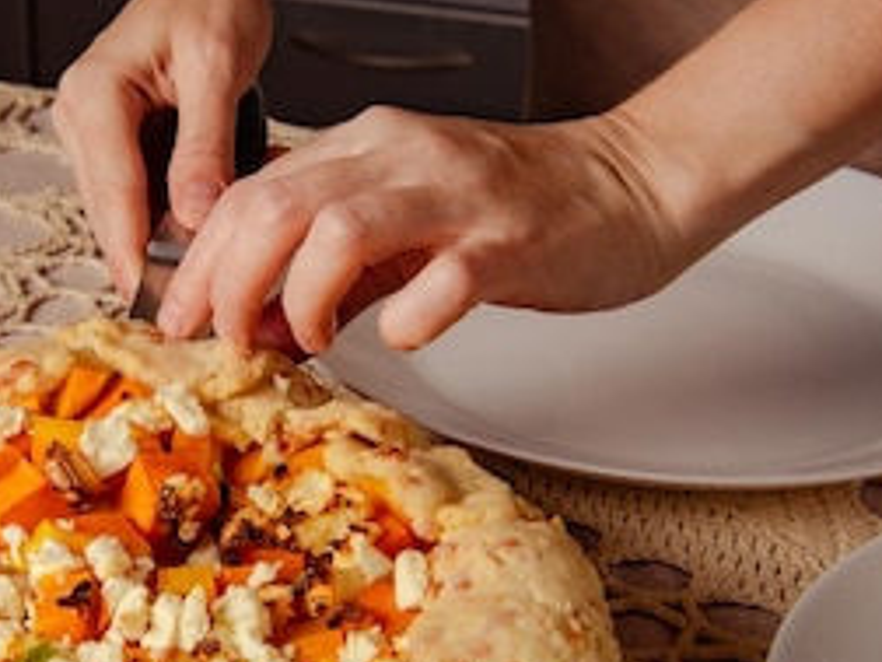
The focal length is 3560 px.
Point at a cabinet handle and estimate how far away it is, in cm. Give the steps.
Position in the image: (386, 57)
Edges: (292, 40), (474, 68)
Size in pixels = √((474 − 292)² + (68 − 40)²) = 184 px
Actual size ≈ 13.7 cm
Distance = focal length × actual size / size in pixels = 3560 × 13.7 / 184 = 265.1 cm
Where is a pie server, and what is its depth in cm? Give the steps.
Position in the image: (159, 194)
Edges: (131, 316), (250, 85)
Size in pixels = √((250 − 131)² + (316 − 85)²) = 260 px
Actual size ≈ 10.0 cm
Distance = focal length × actual size / size in pixels = 3560 × 10.0 / 260 = 136.9 cm
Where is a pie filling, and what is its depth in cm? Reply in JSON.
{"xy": [26, 632], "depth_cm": 116.0}
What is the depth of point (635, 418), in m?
1.358
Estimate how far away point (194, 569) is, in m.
1.185
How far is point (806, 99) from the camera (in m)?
1.291
